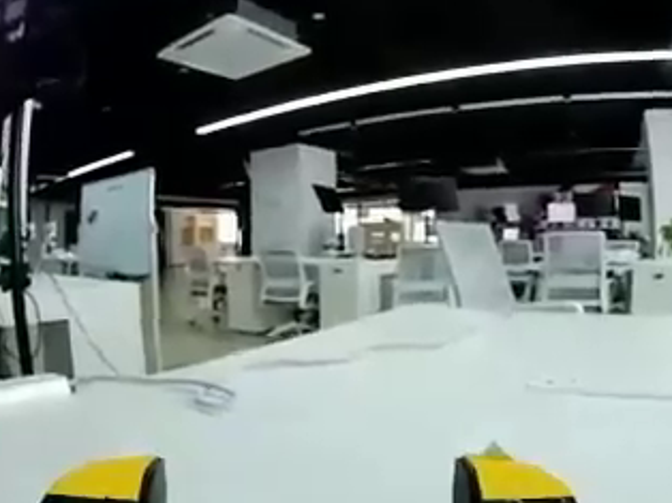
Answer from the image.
Work out how much farther the point at 262,495 lies from the camera than the point at 56,497 does. Report lengths in metres. Leave out the unit.
0.21
Say which is nearer to the lens: the point at 354,283 or the point at 225,322.
point at 354,283
Given the point at 433,311 and the point at 634,90, return the one closer to the camera.
point at 433,311
